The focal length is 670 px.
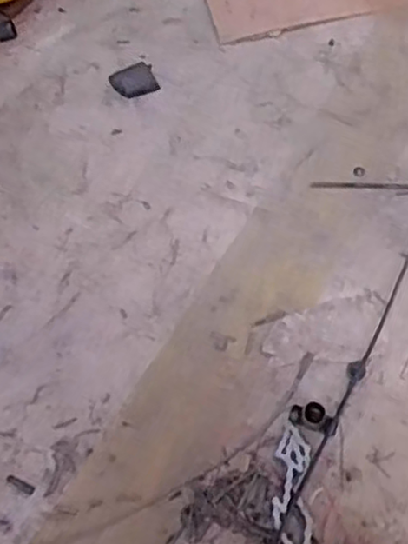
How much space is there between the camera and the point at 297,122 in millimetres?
1113

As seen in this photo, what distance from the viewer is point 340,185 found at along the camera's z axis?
3.418ft

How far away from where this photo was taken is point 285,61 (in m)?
1.174

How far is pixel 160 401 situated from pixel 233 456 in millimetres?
122

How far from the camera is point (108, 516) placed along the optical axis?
0.871 m

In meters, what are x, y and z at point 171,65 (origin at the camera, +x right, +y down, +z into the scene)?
(-0.060, -0.374, 1.182)

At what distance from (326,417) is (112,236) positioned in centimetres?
42.4

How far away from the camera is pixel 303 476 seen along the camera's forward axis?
857mm

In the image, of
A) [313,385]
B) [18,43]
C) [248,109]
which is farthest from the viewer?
[18,43]

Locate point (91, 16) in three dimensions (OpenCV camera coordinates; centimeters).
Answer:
(-22.4, -50.7, 129.4)

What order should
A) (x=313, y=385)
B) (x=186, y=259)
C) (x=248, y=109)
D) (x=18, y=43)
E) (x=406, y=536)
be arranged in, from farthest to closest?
(x=18, y=43) > (x=248, y=109) > (x=186, y=259) > (x=313, y=385) > (x=406, y=536)

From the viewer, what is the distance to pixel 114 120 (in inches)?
45.48

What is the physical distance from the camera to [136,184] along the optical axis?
1.091m

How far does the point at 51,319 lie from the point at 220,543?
1.239ft

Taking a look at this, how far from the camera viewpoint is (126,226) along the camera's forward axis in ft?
3.462

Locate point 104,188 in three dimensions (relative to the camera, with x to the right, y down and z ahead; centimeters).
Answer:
(-16.1, -13.8, 109.6)

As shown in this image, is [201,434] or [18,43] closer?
[201,434]

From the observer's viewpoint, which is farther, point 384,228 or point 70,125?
point 70,125

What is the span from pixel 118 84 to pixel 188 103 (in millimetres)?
136

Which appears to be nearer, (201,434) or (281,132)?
(201,434)

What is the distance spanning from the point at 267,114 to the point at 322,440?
0.549 m

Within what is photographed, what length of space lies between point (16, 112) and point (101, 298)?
416 mm

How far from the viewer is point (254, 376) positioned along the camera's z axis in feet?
3.022
